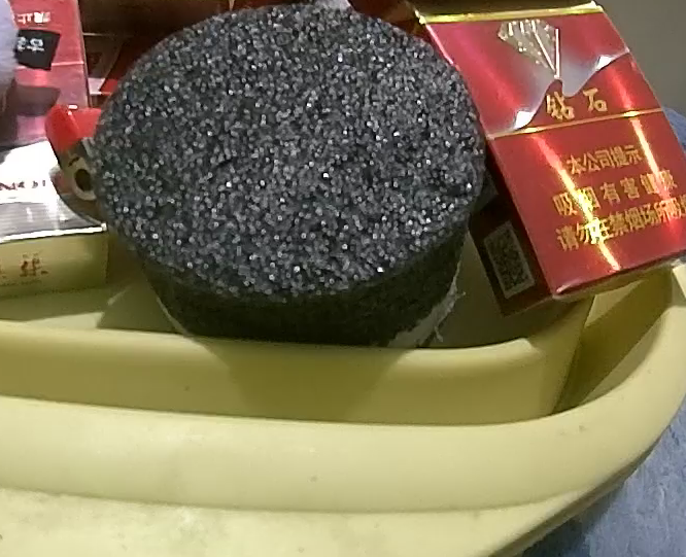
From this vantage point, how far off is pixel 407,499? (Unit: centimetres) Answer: Roughly 8.5 cm.
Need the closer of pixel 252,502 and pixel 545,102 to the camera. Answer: Should be pixel 252,502.
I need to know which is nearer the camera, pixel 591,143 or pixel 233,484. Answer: Pixel 233,484 is in front.
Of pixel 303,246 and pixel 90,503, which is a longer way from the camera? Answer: Pixel 303,246 lies farther out.
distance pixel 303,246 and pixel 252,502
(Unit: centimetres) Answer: Roughly 4.4 cm in a straight line.
